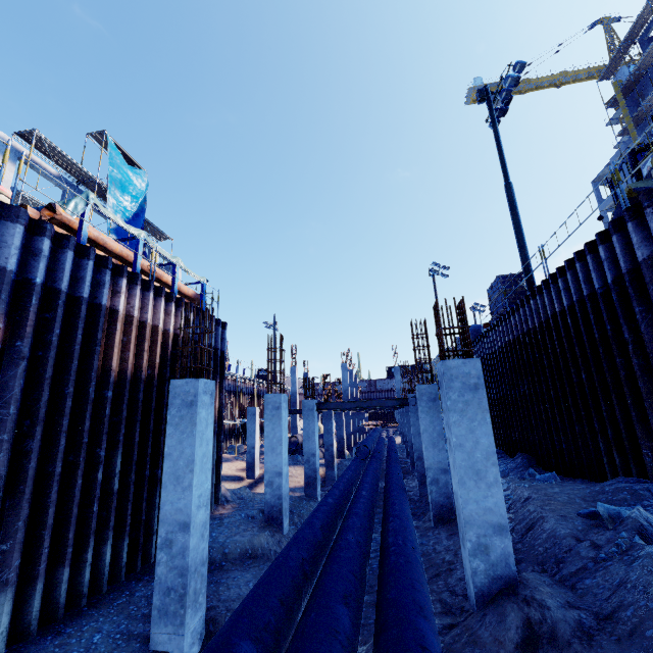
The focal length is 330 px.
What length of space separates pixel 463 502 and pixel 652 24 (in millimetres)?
52305

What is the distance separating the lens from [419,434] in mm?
14438

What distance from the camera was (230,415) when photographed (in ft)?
98.8

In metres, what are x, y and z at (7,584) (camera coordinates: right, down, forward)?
(-5.19, 4.19, 5.32)

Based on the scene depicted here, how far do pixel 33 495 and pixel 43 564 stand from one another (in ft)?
4.06

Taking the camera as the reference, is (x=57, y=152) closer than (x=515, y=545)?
No

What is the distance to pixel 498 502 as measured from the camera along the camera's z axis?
15.8 ft

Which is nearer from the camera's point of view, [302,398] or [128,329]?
[128,329]

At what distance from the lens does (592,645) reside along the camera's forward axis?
351 cm

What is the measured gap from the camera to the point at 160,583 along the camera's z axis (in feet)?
17.6

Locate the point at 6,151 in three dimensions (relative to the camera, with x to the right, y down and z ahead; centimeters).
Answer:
(-612, -335, 624)

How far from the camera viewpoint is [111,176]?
22.6 m

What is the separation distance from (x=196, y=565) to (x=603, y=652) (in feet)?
18.3

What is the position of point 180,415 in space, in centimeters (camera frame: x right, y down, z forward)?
(-271, 165, 605)

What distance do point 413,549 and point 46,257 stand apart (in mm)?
8543

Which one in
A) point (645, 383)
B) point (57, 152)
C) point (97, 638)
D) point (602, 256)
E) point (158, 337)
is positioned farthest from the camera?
point (57, 152)

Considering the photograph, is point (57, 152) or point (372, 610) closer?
point (372, 610)

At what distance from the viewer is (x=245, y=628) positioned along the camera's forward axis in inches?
130

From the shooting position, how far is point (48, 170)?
2025 centimetres

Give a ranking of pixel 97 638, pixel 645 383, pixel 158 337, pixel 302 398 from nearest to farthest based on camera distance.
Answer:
pixel 97 638 → pixel 645 383 → pixel 158 337 → pixel 302 398

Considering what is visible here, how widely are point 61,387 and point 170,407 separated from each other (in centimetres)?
248

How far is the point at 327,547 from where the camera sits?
6109 millimetres

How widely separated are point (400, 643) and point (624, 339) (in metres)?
8.18
